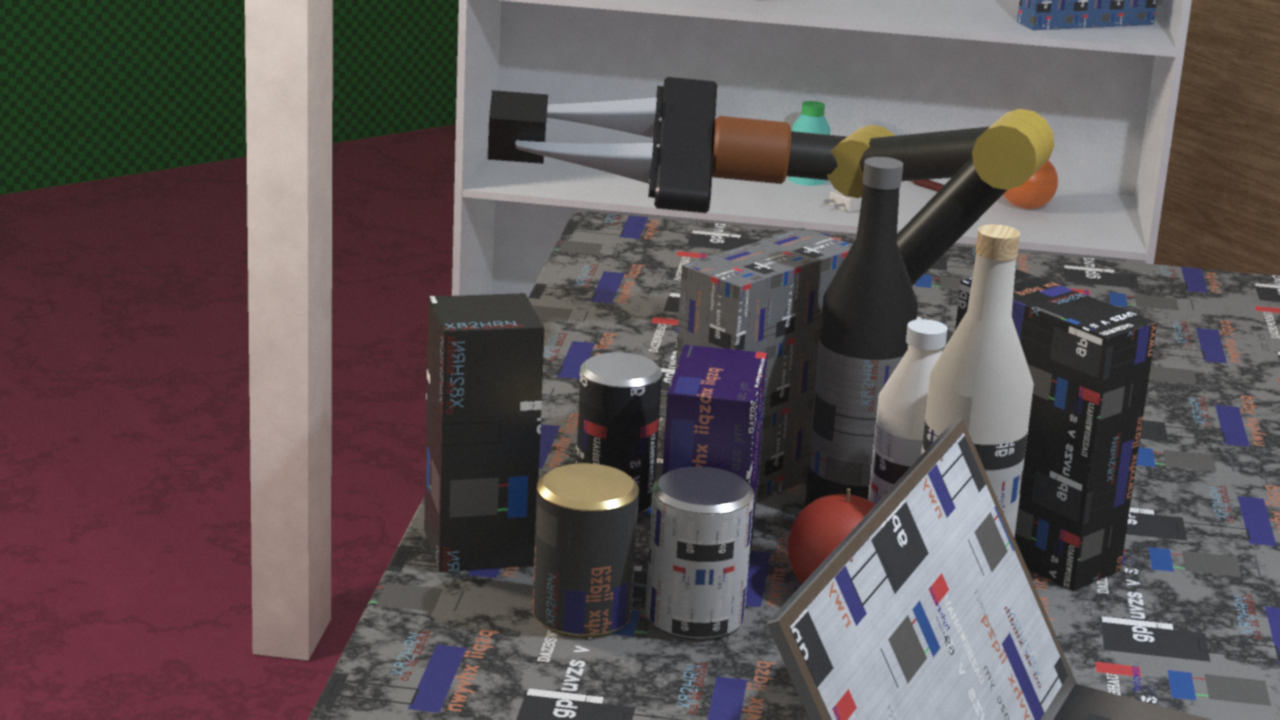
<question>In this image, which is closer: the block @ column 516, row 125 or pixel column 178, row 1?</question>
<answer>block @ column 516, row 125</answer>
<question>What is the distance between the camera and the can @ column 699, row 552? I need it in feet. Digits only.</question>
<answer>5.5</answer>
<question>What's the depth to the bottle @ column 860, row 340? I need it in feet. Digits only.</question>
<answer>6.0</answer>
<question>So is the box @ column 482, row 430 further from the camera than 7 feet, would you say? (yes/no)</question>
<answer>no</answer>
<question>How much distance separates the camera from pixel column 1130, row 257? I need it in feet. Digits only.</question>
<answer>9.3</answer>
